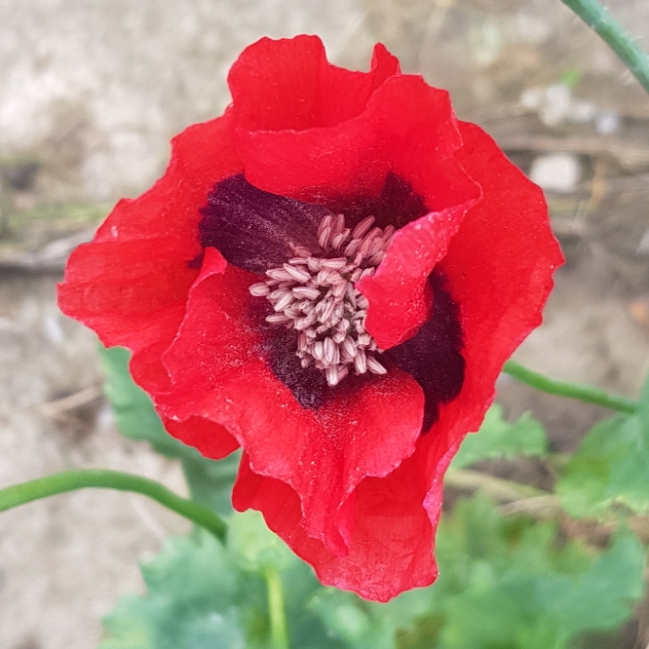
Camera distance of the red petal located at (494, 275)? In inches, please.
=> 7.1
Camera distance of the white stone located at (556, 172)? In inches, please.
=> 14.5
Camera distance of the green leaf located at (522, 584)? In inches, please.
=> 9.8
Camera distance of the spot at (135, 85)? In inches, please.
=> 16.0
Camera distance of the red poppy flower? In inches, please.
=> 8.0
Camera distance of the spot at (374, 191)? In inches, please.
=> 7.7
